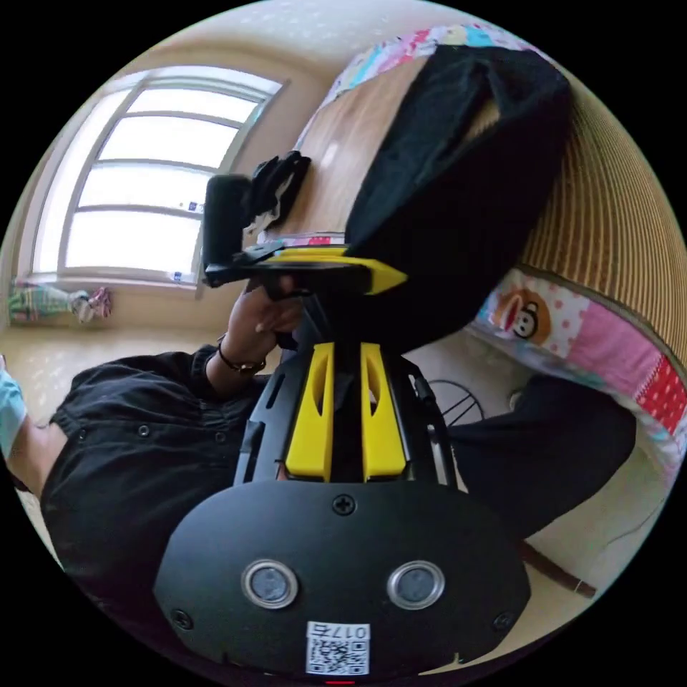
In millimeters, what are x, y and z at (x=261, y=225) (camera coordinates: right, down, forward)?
(-305, -463, 636)

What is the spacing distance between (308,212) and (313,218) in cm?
5.1

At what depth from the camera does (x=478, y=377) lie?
65.0 cm

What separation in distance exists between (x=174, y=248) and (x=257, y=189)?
3.383ft

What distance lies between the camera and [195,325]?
1.249 metres

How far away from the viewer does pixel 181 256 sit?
104.9 cm

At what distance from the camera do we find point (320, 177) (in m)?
0.484

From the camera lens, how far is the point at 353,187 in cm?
36.8

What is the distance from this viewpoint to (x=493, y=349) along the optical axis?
0.608 m

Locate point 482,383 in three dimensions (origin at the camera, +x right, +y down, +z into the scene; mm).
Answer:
(522, 127, 637)

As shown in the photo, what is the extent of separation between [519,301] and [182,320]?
169.0 cm

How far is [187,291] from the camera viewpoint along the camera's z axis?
3.635 feet

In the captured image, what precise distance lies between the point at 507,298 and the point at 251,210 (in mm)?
733

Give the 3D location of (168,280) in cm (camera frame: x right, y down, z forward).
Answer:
(-119.9, -47.4, 101.9)

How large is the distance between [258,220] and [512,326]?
790mm

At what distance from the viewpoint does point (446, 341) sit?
2.469ft

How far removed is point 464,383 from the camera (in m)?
0.693
